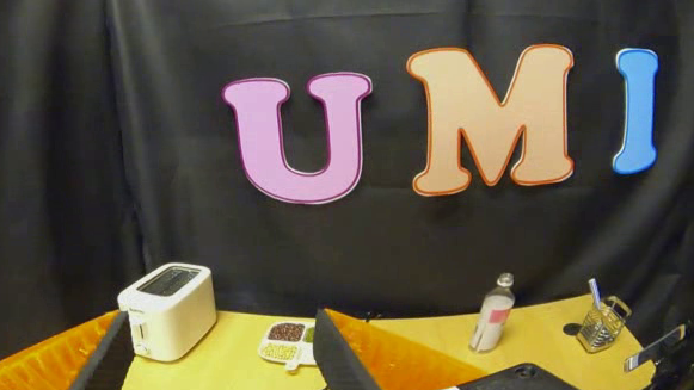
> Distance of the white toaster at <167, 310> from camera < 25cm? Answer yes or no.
No.
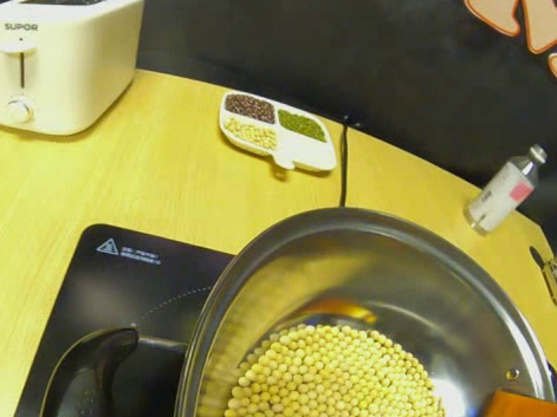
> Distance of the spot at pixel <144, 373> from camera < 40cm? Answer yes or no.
Yes.
